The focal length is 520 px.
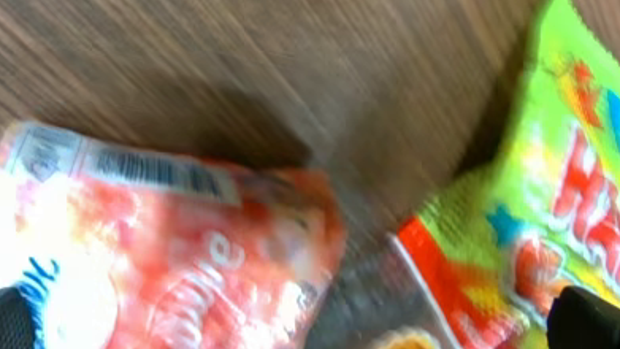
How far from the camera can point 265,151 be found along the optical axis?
0.135 meters

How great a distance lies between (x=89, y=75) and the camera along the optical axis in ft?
0.372

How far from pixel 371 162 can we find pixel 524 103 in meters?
0.043

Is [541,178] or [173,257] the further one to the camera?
[541,178]

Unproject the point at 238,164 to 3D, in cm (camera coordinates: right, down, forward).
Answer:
(-1.9, -0.3, 13.4)

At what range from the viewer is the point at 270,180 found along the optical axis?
12.2 centimetres

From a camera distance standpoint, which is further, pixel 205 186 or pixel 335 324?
pixel 335 324

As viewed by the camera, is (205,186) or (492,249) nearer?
(205,186)

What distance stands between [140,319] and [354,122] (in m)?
0.072

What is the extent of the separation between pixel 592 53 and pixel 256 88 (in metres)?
0.095

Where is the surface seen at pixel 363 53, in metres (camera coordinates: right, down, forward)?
(0.014, -0.031, 0.130)

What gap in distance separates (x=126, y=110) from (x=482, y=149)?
0.102 m

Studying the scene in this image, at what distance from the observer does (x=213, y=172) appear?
0.373 ft

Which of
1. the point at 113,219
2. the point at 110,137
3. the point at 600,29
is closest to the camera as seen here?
the point at 113,219

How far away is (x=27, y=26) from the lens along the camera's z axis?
0.343 ft

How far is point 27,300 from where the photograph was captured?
96 mm

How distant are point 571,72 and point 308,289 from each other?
0.300 ft

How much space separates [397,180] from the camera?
15.2cm

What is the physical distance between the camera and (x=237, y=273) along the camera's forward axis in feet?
0.361

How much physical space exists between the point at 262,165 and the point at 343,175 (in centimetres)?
2.4

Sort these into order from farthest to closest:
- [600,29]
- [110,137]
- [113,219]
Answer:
[600,29], [110,137], [113,219]

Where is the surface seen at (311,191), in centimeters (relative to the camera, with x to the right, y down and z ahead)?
(0.0, 0.4, 12.5)

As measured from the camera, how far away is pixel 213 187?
11.0 centimetres
